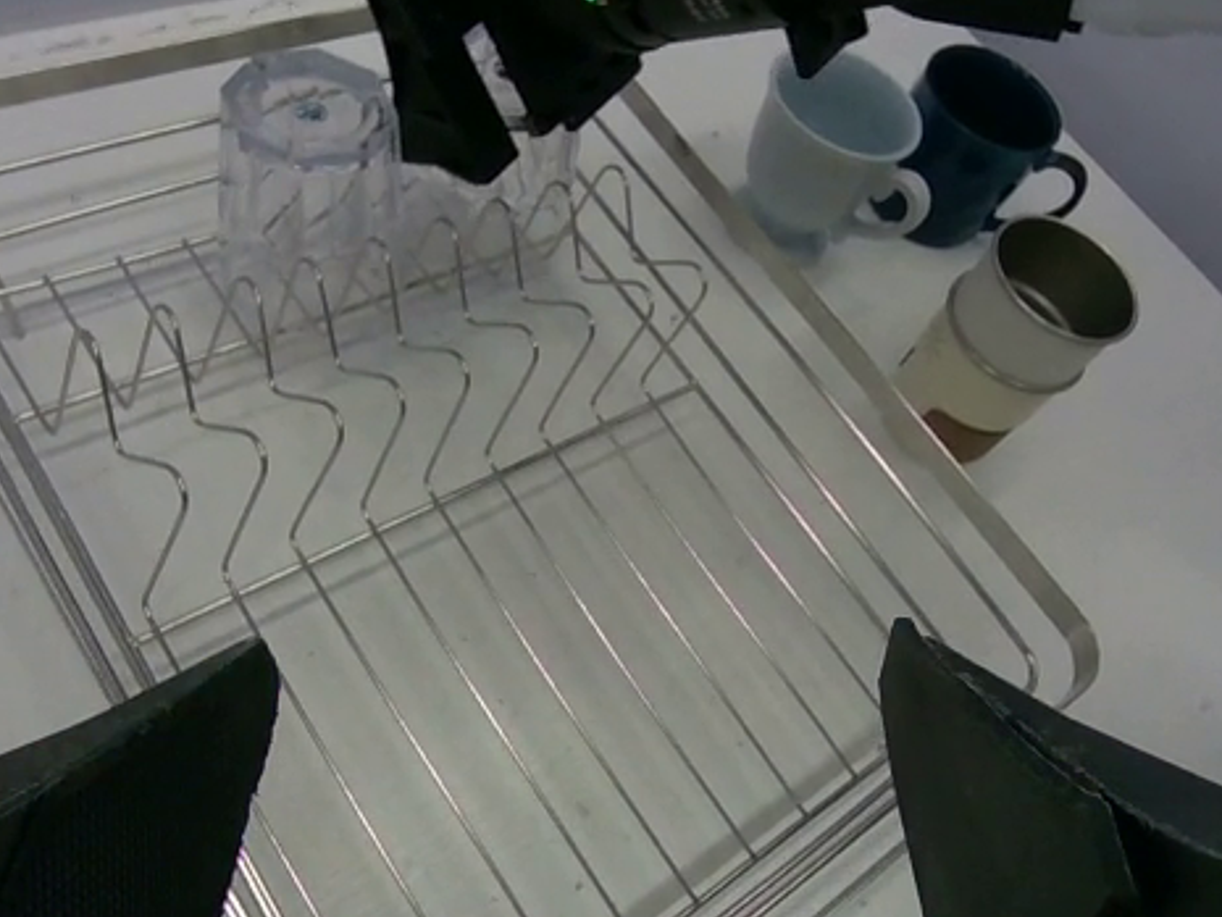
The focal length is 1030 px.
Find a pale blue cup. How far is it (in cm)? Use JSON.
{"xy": [829, 151], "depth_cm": 52.0}
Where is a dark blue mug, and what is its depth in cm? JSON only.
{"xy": [986, 137], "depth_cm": 63.5}
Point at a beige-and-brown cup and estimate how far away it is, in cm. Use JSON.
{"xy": [1026, 335], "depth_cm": 47.2}
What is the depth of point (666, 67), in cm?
65.6
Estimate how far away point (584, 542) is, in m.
0.475
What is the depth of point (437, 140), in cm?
40.3
